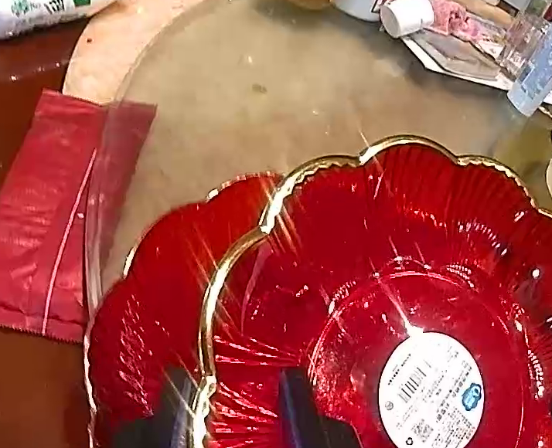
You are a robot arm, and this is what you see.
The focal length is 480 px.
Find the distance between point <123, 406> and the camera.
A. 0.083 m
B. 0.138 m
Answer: B
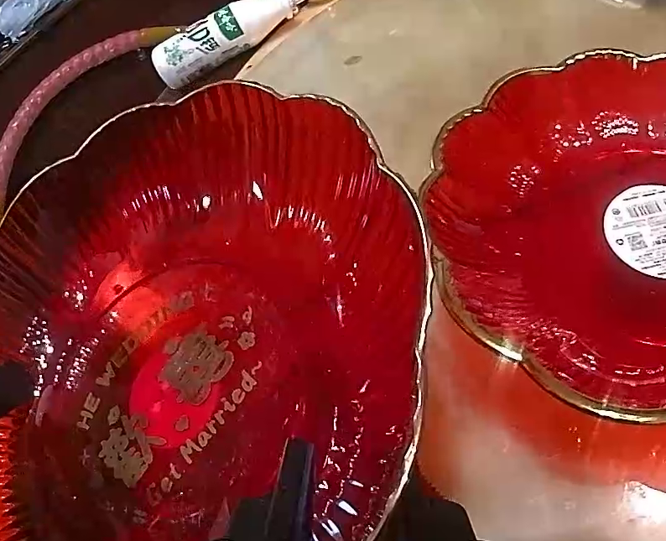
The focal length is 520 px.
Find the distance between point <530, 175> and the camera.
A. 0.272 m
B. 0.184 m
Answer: B
